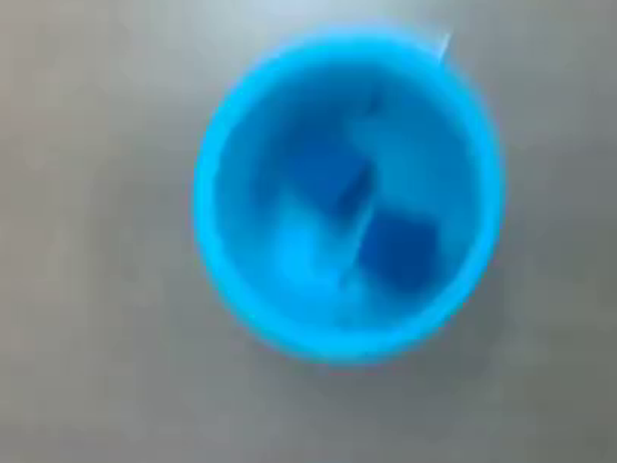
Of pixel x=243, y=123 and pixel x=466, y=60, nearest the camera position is pixel x=243, y=123.
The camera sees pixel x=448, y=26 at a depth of 14in.
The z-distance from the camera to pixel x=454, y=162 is 13in.
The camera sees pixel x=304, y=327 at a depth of 12in.
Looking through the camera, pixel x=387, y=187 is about 14in away.
